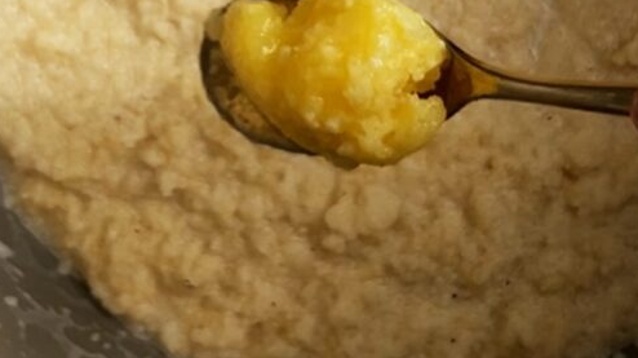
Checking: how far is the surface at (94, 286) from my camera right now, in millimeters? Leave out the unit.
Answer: 448
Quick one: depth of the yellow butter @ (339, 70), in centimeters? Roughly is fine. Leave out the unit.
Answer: 39
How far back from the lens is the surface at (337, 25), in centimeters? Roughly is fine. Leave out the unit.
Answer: 40
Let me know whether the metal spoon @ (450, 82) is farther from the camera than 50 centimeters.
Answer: No
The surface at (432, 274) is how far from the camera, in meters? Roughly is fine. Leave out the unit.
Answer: 0.45
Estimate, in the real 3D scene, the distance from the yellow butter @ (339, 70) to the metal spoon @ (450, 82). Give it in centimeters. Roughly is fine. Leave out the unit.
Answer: 3
